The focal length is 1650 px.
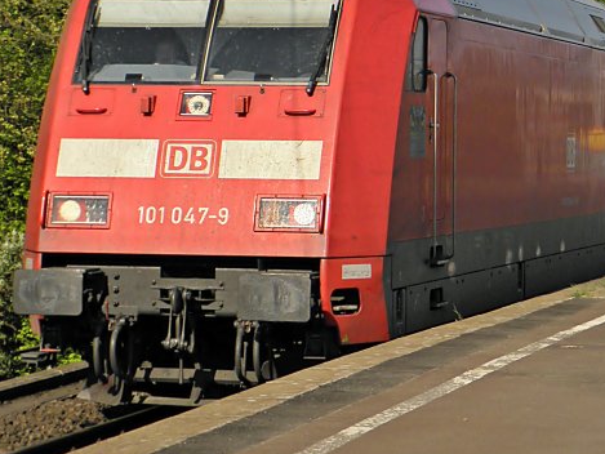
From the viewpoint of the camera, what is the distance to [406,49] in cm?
1270

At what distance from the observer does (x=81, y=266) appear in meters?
12.5

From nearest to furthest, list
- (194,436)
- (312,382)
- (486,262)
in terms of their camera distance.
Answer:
(194,436), (312,382), (486,262)

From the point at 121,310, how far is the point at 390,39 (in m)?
2.88

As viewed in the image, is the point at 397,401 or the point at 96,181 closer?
the point at 397,401

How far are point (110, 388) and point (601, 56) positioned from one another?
30.1 ft

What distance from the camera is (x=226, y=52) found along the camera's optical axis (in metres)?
12.7

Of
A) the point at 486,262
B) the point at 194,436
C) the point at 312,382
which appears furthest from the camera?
the point at 486,262

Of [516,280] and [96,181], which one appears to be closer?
[96,181]

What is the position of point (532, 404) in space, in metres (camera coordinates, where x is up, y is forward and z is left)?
(-1.08, 10.01, -1.39)

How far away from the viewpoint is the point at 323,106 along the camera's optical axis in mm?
12213

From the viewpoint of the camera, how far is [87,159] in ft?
41.4

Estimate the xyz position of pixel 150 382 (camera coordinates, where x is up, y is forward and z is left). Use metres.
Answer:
(-1.18, 12.67, 1.15)

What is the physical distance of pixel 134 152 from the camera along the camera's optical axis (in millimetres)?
12521

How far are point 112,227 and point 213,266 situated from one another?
0.82 m

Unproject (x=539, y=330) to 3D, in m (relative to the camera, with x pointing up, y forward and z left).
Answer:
(-0.86, 13.63, -1.96)

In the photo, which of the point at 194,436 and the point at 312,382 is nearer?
the point at 194,436

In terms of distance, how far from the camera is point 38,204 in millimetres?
12645

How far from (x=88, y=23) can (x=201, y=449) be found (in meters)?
5.19

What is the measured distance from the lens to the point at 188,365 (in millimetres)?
12619

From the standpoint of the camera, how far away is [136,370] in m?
12.7

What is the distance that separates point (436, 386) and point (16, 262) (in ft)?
48.0

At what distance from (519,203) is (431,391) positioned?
588 cm
